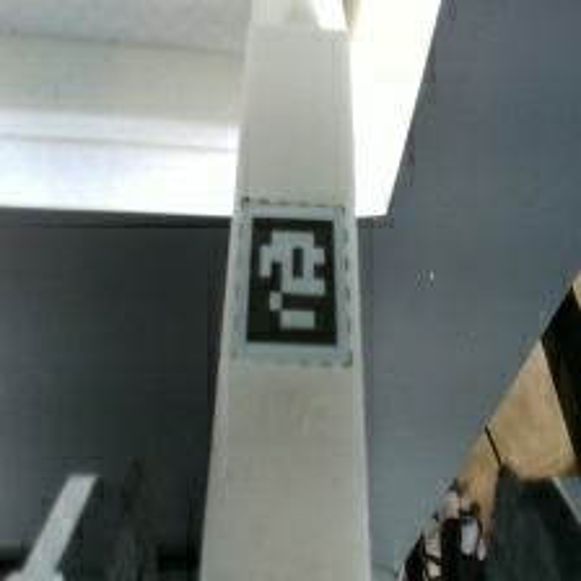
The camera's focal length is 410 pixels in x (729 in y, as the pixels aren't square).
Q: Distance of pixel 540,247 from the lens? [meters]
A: 0.257 meters
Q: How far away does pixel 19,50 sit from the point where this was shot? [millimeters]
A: 158 millimeters
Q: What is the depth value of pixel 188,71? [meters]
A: 0.166 meters
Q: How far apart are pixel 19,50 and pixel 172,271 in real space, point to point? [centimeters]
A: 9.8 centimeters
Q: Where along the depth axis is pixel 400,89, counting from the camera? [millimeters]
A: 156 millimeters
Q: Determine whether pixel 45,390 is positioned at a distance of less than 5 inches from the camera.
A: no
